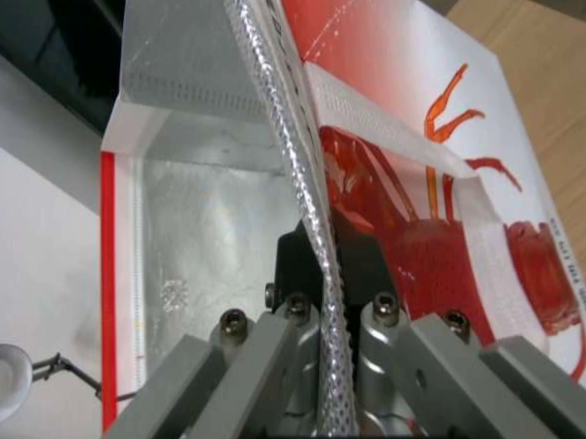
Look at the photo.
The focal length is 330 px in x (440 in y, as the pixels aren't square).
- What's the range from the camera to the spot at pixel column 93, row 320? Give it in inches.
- 35.7 in
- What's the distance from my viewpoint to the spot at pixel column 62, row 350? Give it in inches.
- 37.4 in
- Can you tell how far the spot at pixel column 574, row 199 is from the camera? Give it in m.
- 0.347 m
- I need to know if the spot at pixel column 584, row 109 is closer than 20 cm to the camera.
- no
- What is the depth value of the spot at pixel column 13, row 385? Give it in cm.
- 61.0 cm
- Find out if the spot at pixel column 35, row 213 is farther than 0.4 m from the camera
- yes
